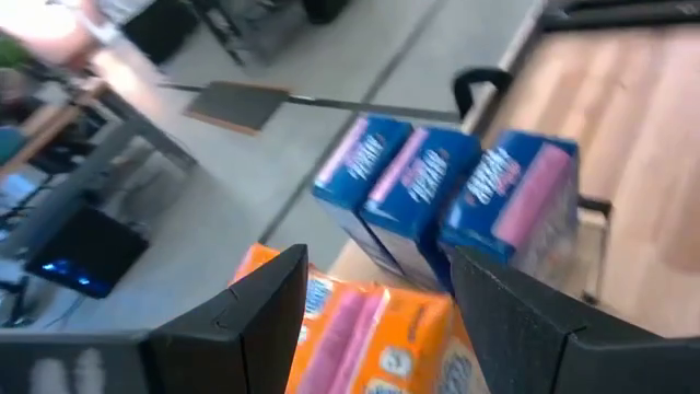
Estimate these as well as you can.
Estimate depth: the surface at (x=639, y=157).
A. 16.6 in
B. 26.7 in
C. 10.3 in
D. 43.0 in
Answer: A. 16.6 in
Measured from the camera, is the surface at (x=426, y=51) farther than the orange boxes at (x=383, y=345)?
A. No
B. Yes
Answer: B. Yes
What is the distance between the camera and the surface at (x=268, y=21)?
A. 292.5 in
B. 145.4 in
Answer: B. 145.4 in
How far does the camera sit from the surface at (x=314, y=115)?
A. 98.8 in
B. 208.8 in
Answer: A. 98.8 in
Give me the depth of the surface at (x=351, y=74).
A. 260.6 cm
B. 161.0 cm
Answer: A. 260.6 cm
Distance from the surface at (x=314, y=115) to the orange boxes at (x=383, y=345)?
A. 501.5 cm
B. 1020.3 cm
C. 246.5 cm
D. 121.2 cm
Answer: C. 246.5 cm
